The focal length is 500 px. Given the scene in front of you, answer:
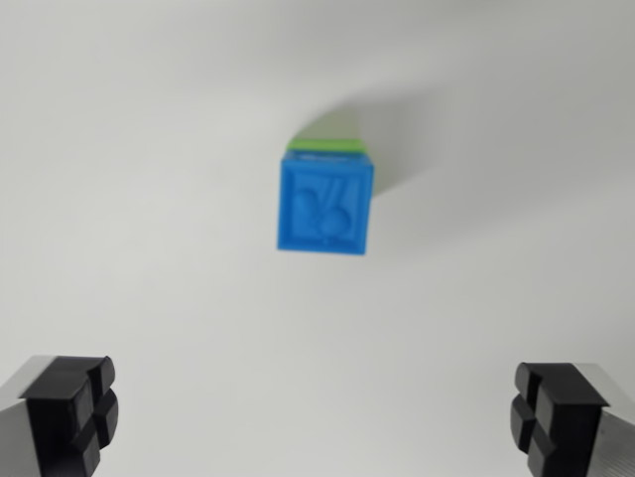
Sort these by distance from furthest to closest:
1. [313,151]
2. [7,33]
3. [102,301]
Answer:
[102,301]
[7,33]
[313,151]

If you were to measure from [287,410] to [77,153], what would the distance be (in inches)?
10.92

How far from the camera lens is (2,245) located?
41.2cm

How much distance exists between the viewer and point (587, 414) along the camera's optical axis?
3.54 inches

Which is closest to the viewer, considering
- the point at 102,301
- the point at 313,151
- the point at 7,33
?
the point at 313,151

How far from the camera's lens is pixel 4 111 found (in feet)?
1.251

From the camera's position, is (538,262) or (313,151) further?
(538,262)

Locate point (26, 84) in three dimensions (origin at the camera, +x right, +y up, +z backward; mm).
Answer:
(-222, 115, -375)

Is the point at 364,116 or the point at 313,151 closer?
the point at 313,151

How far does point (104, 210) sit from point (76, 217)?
0.077 ft

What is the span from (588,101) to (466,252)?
14.2cm

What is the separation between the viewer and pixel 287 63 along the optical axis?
0.369m

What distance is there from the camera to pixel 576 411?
9.0cm

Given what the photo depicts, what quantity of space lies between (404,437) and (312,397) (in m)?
0.093

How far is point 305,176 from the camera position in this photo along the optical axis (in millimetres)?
288

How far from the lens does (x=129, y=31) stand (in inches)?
14.33

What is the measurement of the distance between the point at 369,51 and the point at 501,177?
139mm

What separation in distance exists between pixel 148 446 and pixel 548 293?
0.380 meters

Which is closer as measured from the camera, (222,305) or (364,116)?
(364,116)

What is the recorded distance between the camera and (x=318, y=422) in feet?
1.498

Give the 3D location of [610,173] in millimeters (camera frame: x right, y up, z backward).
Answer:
(219, 51, -389)

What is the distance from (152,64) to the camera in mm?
370

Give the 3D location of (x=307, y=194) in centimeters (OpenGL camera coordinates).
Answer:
(-1.1, 2.7, -29.2)
